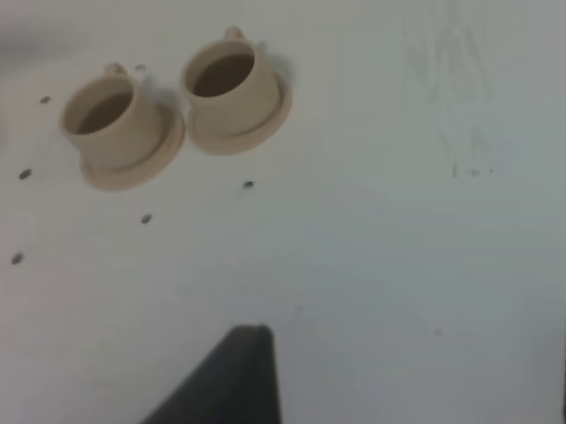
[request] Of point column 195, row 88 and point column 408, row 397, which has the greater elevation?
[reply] point column 195, row 88
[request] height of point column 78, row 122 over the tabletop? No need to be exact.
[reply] ~2 inches
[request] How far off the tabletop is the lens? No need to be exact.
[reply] ~15 inches
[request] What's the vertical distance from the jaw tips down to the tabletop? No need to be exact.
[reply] ~11 inches
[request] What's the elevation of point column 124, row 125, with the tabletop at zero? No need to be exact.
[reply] ~2 inches
